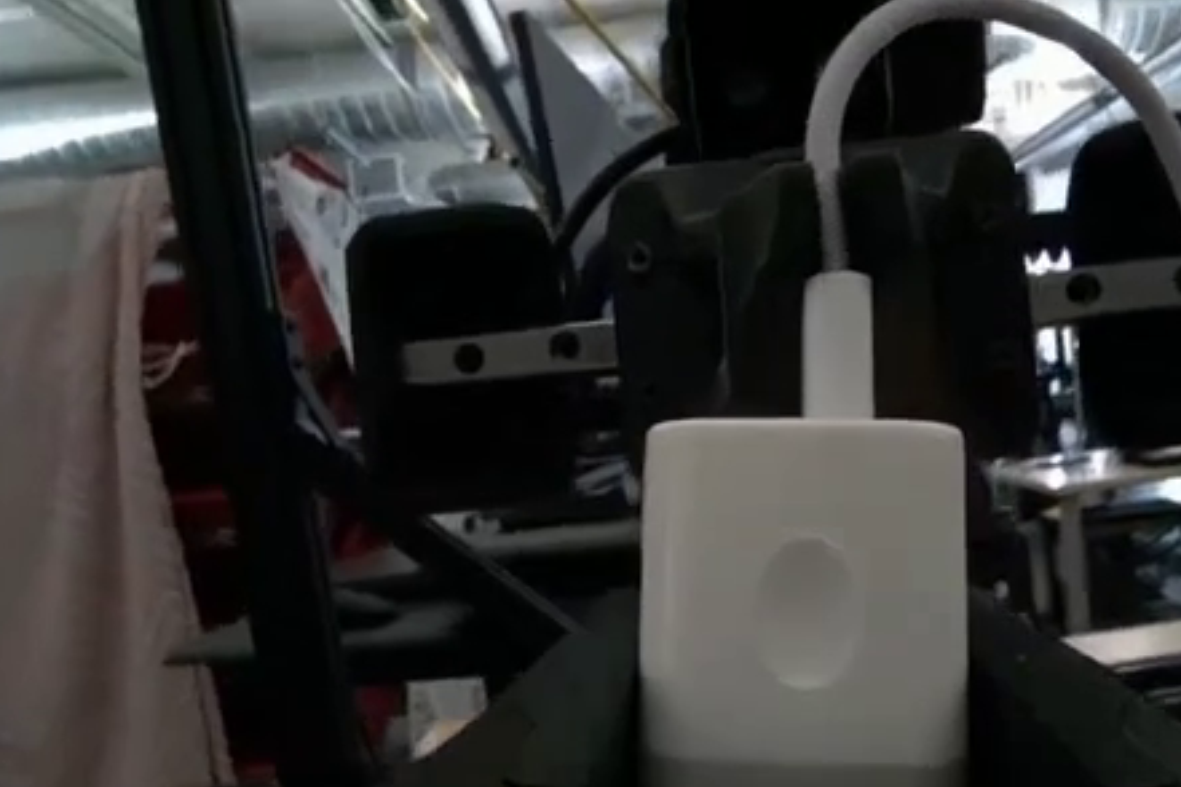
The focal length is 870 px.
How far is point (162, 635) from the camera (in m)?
1.810
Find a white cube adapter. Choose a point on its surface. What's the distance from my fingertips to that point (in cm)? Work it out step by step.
Where the fingertips would meet: at (786, 625), depth ≈ 10.9 cm
White cube adapter: at (804, 544), depth ≈ 8.5 cm
Ahead = object depth − fingertip depth = 8.5 − 10.9 = -2.4 cm
Right of the fingertips ≈ 0.0 cm
Down from the fingertips ≈ -1.2 cm
Distance = √(ahead² + right² + down²) = √((-2.4)² + 0.0² + (-1.2)²) = 2.7 cm
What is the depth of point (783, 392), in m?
0.114
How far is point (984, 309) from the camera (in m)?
0.152
